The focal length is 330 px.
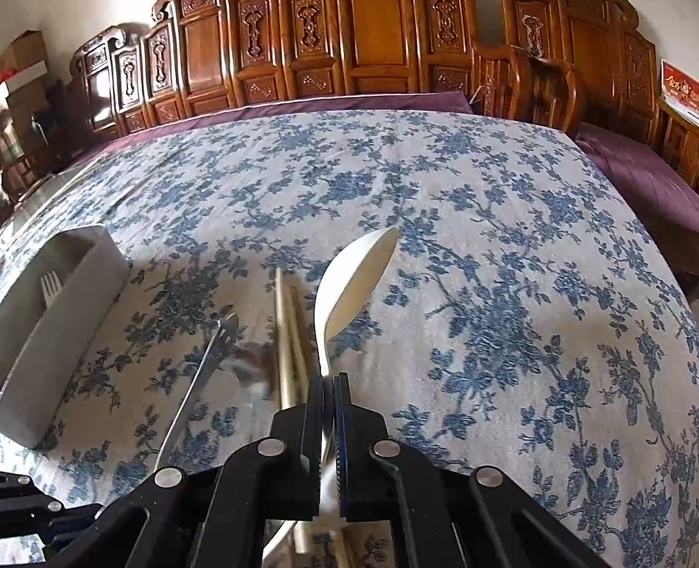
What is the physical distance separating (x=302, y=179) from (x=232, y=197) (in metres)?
0.081

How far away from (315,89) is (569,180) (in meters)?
1.022

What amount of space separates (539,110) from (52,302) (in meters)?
0.969

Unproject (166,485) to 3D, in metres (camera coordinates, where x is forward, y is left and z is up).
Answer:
(0.055, 0.041, -0.045)

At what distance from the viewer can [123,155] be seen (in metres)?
0.559

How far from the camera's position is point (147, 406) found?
0.564 feet

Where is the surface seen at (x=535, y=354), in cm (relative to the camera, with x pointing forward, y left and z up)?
(18.0, -11.8, -4.2)

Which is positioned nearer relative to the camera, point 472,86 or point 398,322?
point 398,322

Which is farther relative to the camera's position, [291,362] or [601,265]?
[601,265]

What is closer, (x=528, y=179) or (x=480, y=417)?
(x=480, y=417)

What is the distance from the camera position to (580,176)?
0.342 meters

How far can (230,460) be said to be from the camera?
68 millimetres

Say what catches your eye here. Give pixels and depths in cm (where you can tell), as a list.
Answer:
- large white ladle (356,284): 13.6 cm
- grey utensil box (47,325): 16.5 cm
- blue floral cloth (489,262): 23.9 cm
- purple cushioned bench (649,178)

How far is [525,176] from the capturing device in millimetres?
335

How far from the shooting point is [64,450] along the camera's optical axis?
0.469 ft

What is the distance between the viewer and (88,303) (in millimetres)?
210

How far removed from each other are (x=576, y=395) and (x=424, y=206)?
0.682 ft

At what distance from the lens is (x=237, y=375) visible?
18.7 centimetres
